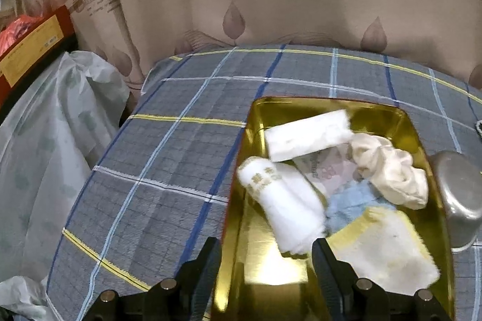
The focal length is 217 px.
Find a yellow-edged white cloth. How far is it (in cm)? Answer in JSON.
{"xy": [386, 251], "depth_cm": 11.2}
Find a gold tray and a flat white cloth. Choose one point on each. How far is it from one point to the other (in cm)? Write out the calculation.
Gold tray: at (270, 281), depth ≈ 16.6 cm
Flat white cloth: at (308, 138), depth ≈ 16.1 cm
Difference across the image ≈ 11.9 cm
Depth difference = 16.6 − 16.1 = 0.5 cm
Total distance = √(difference across the image² + depth difference²) = √(11.9² + 0.5²) = 11.9 cm
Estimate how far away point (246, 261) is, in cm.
17.5
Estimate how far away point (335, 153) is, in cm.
21.0
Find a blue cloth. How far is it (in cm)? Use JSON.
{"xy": [351, 205], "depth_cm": 15.3}
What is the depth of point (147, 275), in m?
0.172
